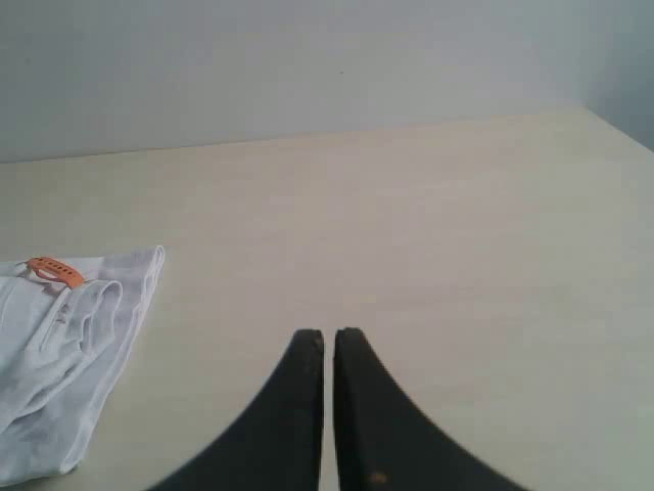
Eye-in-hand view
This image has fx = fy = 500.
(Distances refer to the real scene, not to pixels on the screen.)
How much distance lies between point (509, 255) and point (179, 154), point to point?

0.422 m.

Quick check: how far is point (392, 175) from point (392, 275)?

0.179 m.

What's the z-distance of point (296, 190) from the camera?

0.552 m.

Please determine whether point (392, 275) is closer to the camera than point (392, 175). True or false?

True.

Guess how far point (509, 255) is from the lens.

0.431 m.

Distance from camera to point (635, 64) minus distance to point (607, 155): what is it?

0.088 m.

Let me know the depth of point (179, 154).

0.646 m.

